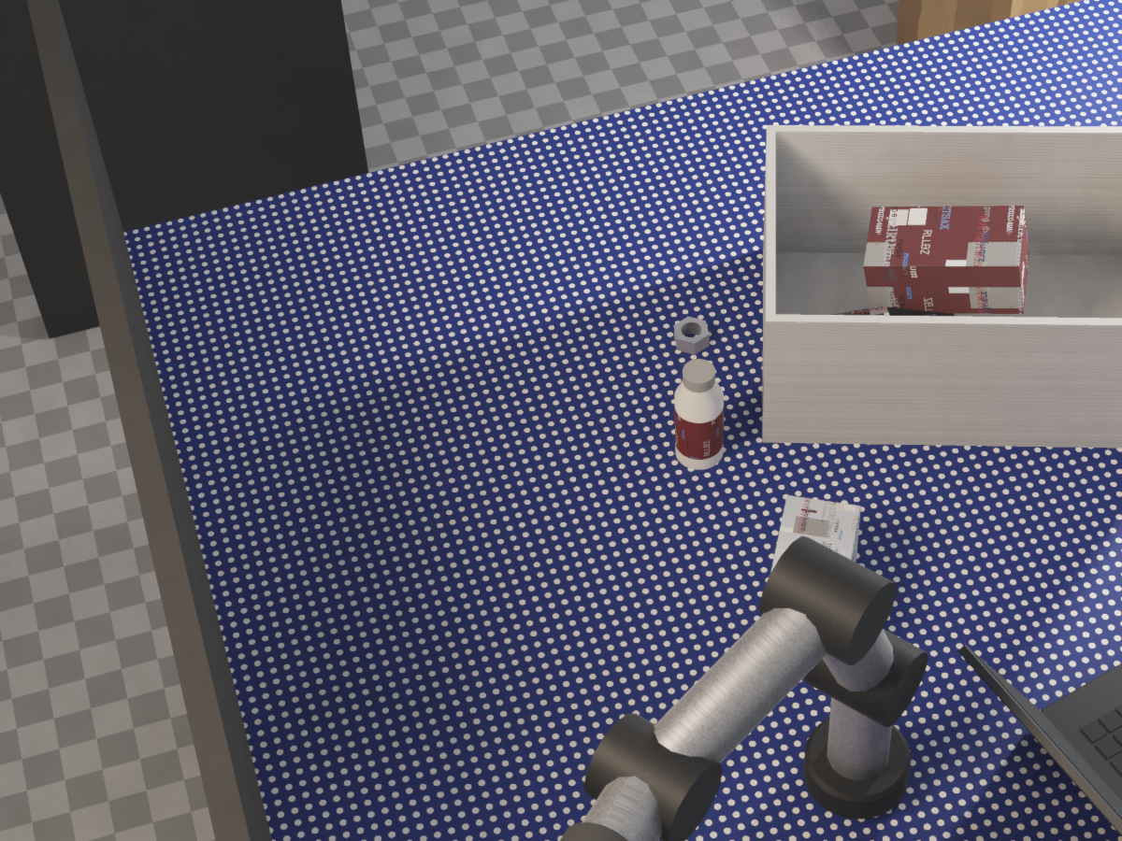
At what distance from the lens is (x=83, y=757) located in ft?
9.300

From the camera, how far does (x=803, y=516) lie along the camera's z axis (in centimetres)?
194.5

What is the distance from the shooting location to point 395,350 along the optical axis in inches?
86.86

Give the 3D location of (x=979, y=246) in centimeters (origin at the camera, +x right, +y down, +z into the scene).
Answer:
(39.0, -16.2, 205.2)

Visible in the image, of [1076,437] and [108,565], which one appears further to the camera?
[108,565]

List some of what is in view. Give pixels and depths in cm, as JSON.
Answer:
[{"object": "nut", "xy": [691, 342], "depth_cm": 217.0}]

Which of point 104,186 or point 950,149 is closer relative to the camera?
point 104,186

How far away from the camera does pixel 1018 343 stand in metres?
1.977

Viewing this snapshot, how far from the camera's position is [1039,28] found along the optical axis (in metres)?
2.474

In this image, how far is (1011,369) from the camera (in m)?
2.005

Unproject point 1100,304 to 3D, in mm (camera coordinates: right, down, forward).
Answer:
(537, -116, 2195)

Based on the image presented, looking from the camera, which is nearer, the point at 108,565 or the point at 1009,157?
the point at 1009,157

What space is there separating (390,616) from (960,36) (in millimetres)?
979

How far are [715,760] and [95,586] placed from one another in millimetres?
1643

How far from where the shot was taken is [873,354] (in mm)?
2001

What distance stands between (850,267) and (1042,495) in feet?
1.105

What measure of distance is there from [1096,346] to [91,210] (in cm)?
89.2

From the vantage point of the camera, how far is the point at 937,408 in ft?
6.733
